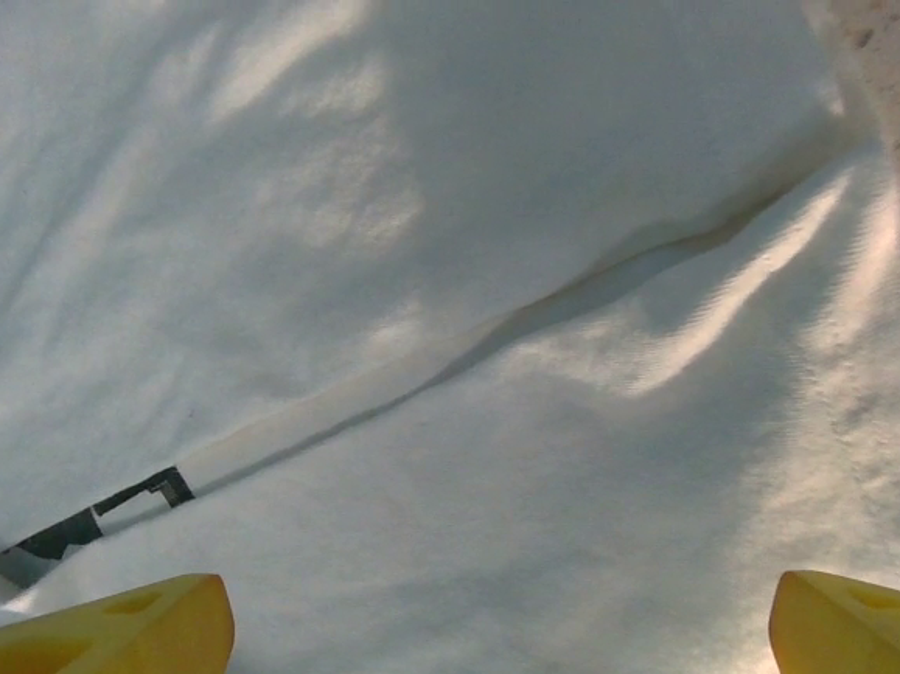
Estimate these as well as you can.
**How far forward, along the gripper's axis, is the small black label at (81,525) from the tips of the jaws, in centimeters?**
Roughly 9.7cm.

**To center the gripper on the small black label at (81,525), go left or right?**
Pretty sure it's left.

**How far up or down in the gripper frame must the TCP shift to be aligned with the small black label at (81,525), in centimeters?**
It's 6.7cm down in the gripper's frame.

